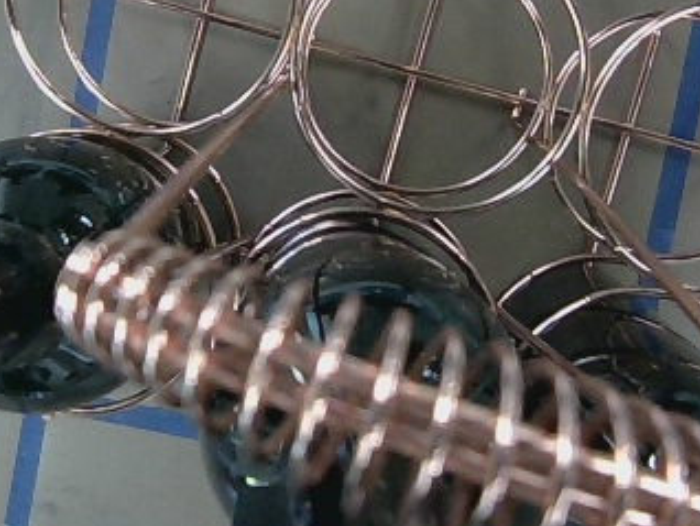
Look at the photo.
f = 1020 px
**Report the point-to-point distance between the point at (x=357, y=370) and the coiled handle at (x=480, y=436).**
13 mm.

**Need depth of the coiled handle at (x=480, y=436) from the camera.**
95 mm.

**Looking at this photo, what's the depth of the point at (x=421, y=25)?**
399 mm.

